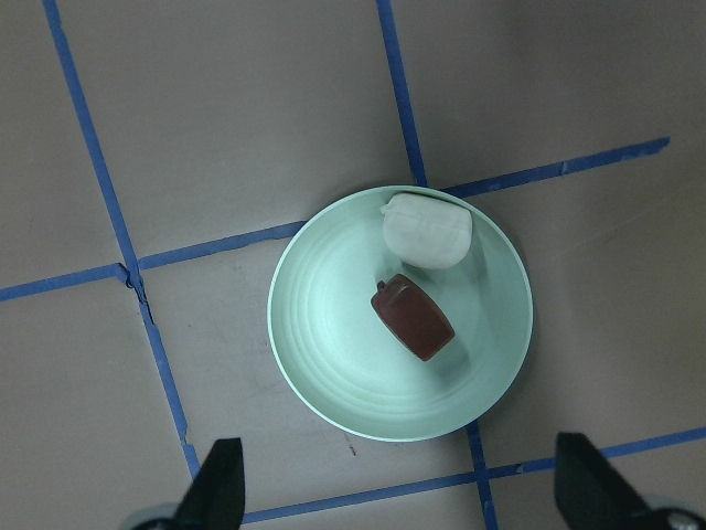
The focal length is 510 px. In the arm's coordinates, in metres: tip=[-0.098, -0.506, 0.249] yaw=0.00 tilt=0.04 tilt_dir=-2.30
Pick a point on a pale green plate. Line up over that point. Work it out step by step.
Pale green plate: at (342, 361)
Going straight down, the gripper lands at: (384, 305)
Gap right in the image ~ -0.033 m
Gap up in the image ~ -0.056 m
Image right, in the arm's axes = (cos(yaw), sin(yaw)) = (cos(0.00), sin(0.00)) = (1.000, 0.000)
Image up, in the arm's axes = (-sin(yaw), cos(yaw)) = (0.000, 1.000)
Move = gap right * image right + gap up * image up = -0.033 * (1.000, 0.000) + (-0.056) * (0.000, 1.000) = (-0.033, -0.056) m
Goal = tip + move = (-0.098, -0.506) + (-0.033, -0.056) = (-0.131, -0.562) m
Length of the move = sqrt((-0.033)**2 + (-0.056)**2) = 0.065 m
Lined up already (within 0.02 m)? 0.065 >= 0.02, so no
